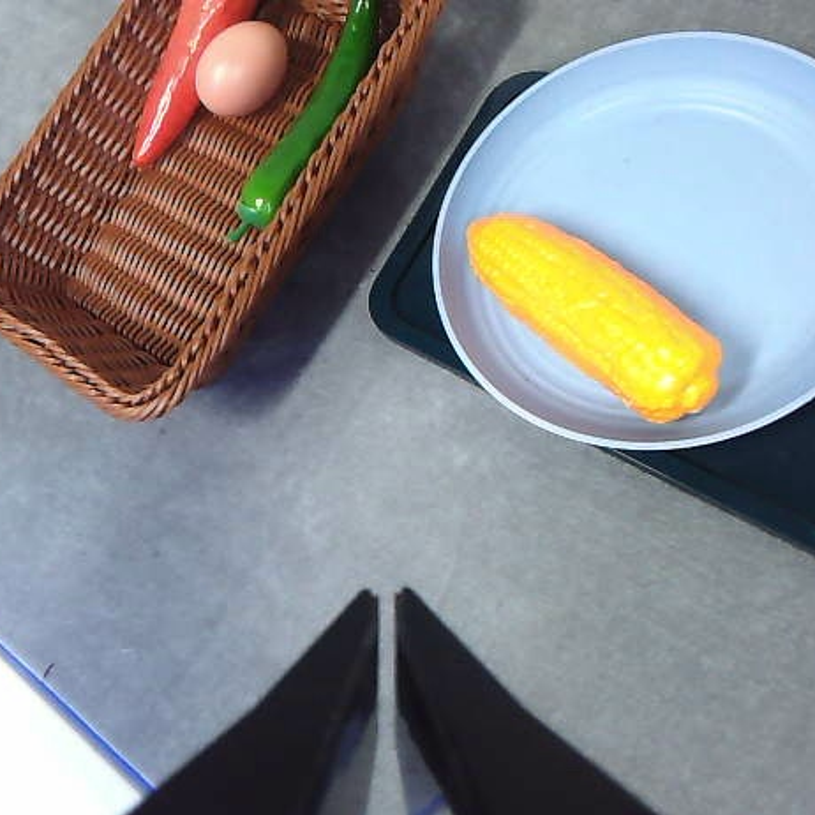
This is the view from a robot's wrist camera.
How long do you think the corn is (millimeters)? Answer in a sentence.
Along its longest axis, the corn measures 136 mm.
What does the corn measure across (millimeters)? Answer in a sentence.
From the image, the width of the corn is estimated at 44 mm.
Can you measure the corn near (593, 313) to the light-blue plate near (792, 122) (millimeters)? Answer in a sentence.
As the crow flies, the corn to the light-blue plate is 133 mm.
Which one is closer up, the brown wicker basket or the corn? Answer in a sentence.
Of the two, the brown wicker basket and the corn, the one nearest the camera is the corn.
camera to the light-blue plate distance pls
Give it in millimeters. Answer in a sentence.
The depth of the light-blue plate is 357 mm.
